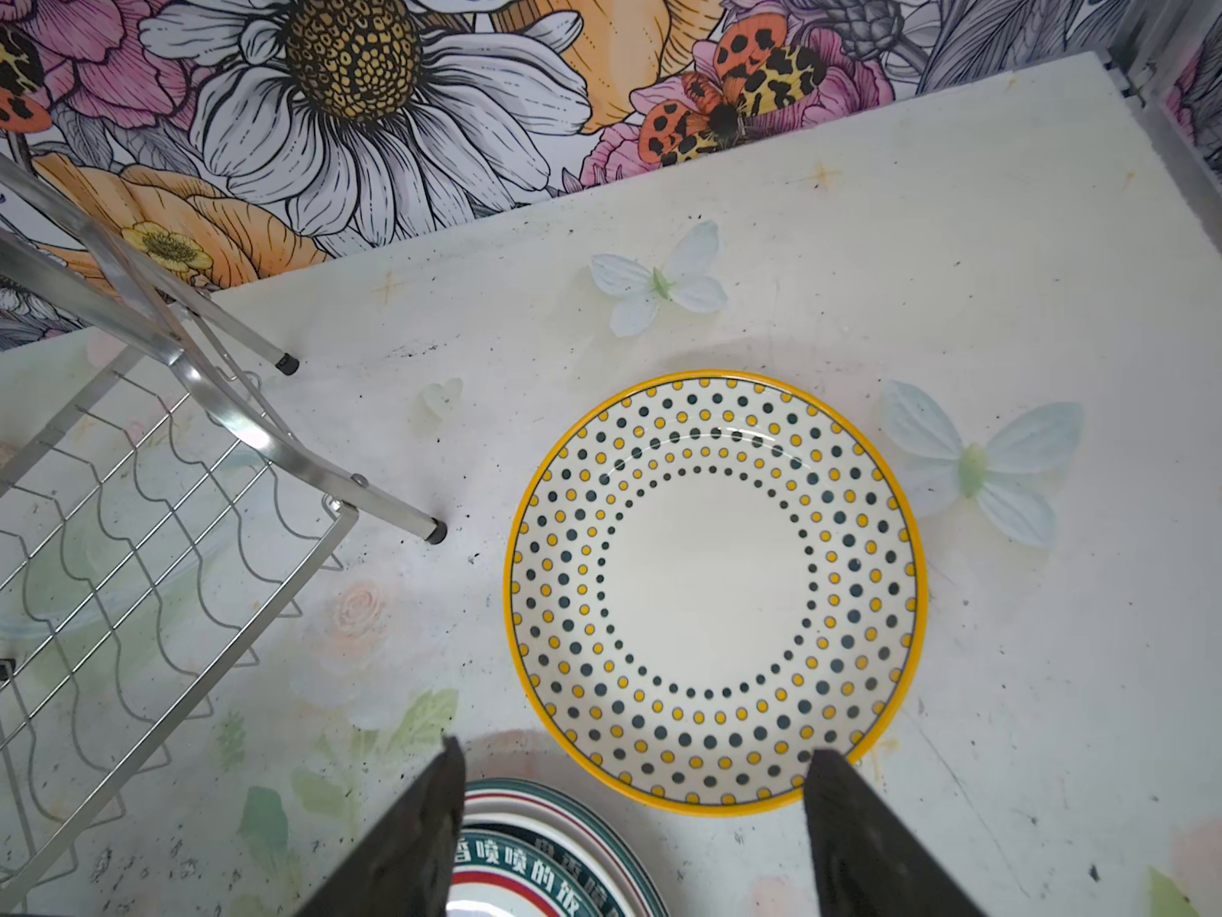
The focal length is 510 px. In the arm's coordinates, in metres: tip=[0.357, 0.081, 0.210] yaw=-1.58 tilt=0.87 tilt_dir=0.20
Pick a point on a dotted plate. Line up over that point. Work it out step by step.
Dotted plate: pixel (708, 586)
Where the gripper would land: (722, 731)
Error right in the image ≈ -0.006 m
Error up in the image ≈ 0.069 m
Image right, in the arm's axes = (cos(yaw), sin(yaw)) = (cos(-1.58), sin(-1.58)) = (-0.009, -1.000)
Image up, in the arm's axes = (-sin(yaw), cos(yaw)) = (1.000, -0.009)
Move = error right × image right + error up × image up = -0.006 × (-0.009, -1.000) + 0.069 × (1.000, -0.009) = (0.069, 0.005) m
Target = tip + move = (0.357, 0.081) + (0.069, 0.005) = (0.426, 0.086) m
Distance to move = √(0.069² + 0.005²) = 0.069 m
Lined up to begin with (within 0.02 m)? 0.069 ≥ 0.02, so no
